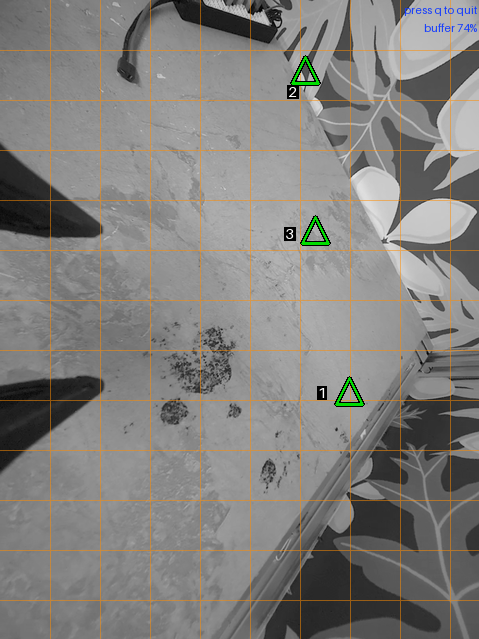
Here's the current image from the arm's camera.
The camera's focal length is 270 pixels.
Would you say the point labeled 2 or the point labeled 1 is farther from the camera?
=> The point labeled 2.
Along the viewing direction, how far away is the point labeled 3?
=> 12.9 inches.
